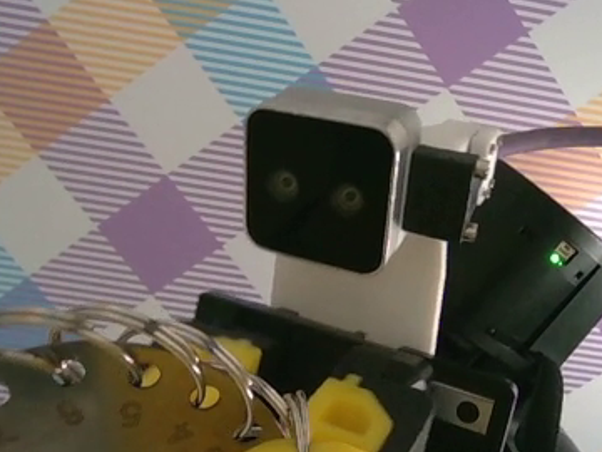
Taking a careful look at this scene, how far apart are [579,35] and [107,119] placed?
0.445 metres

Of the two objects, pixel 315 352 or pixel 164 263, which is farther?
pixel 164 263

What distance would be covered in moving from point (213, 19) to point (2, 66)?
19.9 cm

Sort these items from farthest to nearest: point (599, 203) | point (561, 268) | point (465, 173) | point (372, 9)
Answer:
point (599, 203), point (372, 9), point (561, 268), point (465, 173)

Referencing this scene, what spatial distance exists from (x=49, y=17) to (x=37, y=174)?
0.146 m

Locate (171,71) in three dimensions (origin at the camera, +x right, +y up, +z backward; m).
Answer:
(-0.120, 0.143, -0.606)

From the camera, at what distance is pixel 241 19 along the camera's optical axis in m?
0.596

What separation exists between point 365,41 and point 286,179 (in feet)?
1.517

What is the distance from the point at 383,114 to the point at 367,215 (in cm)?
2.5

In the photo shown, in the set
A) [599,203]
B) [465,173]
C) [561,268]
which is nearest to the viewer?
[465,173]

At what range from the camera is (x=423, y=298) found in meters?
0.176

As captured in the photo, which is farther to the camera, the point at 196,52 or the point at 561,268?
the point at 196,52

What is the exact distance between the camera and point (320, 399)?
0.146m

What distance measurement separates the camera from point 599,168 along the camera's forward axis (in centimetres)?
63.8

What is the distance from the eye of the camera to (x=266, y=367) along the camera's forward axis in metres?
0.169

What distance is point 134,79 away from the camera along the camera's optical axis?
0.607 metres

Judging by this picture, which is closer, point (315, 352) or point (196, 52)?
point (315, 352)

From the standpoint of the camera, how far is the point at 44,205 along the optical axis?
0.634 meters

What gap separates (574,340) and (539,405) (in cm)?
2.9

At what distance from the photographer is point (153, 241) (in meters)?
0.648

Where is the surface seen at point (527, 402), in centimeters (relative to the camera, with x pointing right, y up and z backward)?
(8.7, -6.8, -25.2)

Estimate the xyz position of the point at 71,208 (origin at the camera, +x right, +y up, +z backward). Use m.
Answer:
(-0.223, 0.017, -0.636)

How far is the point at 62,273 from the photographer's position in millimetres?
653
